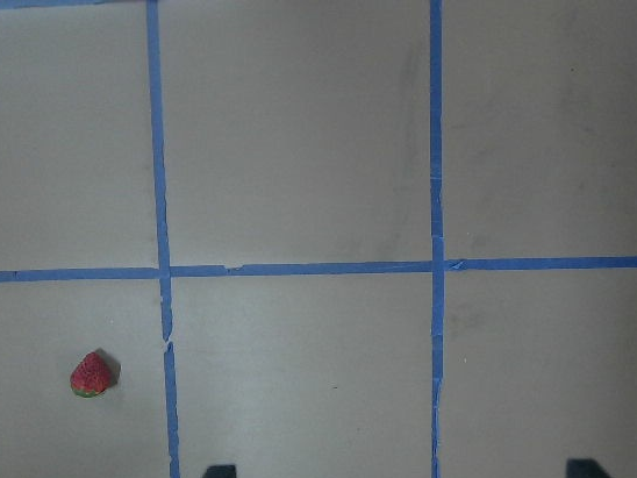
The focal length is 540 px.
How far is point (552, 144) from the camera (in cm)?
46.2
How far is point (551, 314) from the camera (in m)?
0.476
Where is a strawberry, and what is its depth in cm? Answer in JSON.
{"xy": [91, 378], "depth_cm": 46.8}
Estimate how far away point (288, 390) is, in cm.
48.9
